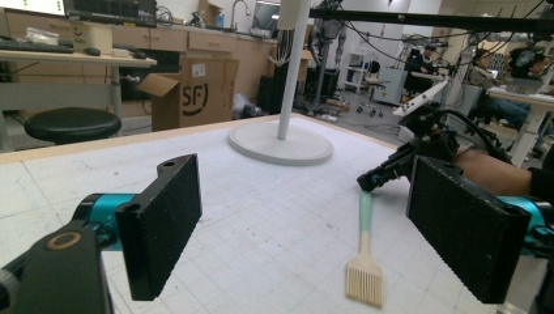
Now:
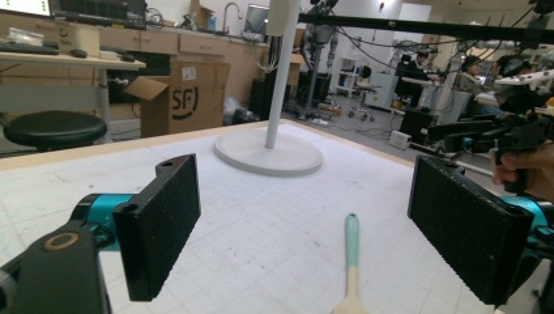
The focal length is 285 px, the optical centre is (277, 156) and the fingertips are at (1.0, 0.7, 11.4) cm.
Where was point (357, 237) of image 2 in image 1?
[370, 211]
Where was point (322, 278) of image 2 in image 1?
[335, 255]
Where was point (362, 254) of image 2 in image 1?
[373, 235]
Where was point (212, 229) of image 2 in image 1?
[230, 212]
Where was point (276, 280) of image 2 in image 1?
[293, 257]
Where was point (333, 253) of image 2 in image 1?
[346, 234]
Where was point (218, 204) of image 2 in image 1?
[235, 190]
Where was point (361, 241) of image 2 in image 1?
[372, 221]
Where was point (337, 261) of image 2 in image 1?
[350, 241]
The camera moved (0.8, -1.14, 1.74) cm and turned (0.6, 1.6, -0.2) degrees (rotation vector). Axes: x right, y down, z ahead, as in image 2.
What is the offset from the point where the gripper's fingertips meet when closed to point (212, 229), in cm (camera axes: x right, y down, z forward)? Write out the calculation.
In image 1: (230, 212)
Lens distortion: small
Without the rotation = (230, 212) rotated by (-0.6, -1.6, 0.2) degrees = (221, 215)
Parallax in y = 215 - 229 = -14 px
Pixels from centre = 215 - 156 = 59 px
Depth = (focal length * move down - pixels from centre * move ahead) / parallax = (285 * (-1.14) - 59 * 1.74) / (-14) = (-324.9 - 102.66) / (-14) = -427.56 / (-14) = 30.5 cm
Right of the camera = (x - centre x) * depth / focal length = (212 - 277) * 30.5 / 285 = -7.0 cm
Down from the camera = (y - centre y) * depth / focal length = (229 - 156) * 30.5 / 285 = 7.8 cm
From the fingertips = (right, down, depth) - fingertips = (-7.0, 7.8, 30.5) - (1.0, 0.7, 11.4) = (-8.0, 7.1, 19.1) cm
Between the fingers? no
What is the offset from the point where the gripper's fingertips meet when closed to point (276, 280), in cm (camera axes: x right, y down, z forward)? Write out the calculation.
In image 1: (293, 257)
Lens distortion: small
Without the rotation = (293, 257) rotated by (-0.6, -1.6, 0.2) degrees = (285, 260)
Parallax in y = 260 - 280 = -20 px
Pixels from centre = 260 - 156 = 104 px
Depth = (focal length * move down - pixels from centre * move ahead) / parallax = (285 * (-1.14) - 104 * 1.74) / (-20) = (-324.9 - 180.96) / (-20) = -505.86 / (-20) = 25.3 cm
Right of the camera = (x - centre x) * depth / focal length = (276 - 277) * 25.3 / 285 = -0.1 cm
Down from the camera = (y - centre y) * depth / focal length = (280 - 156) * 25.3 / 285 = 11.0 cm
From the fingertips = (right, down, depth) - fingertips = (-0.1, 11.0, 25.3) - (1.0, 0.7, 11.4) = (-1.1, 10.3, 13.9) cm
Between the fingers? no
